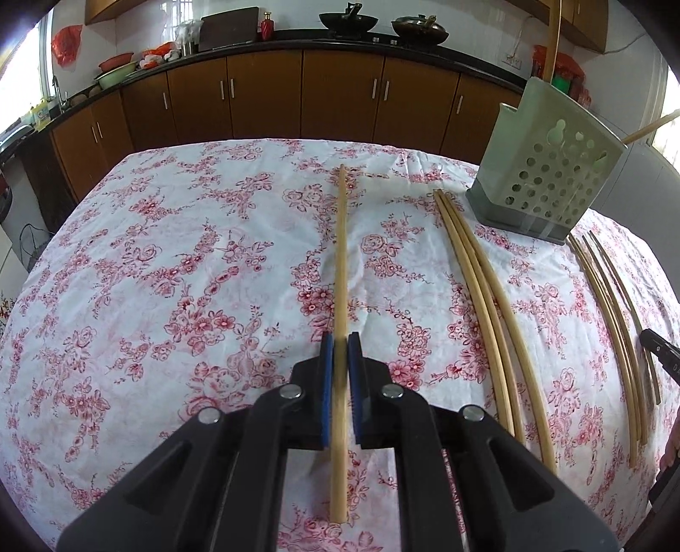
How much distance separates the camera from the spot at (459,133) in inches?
45.1

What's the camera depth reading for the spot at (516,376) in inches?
4.8

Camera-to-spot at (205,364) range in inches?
4.5

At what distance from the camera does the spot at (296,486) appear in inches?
3.3

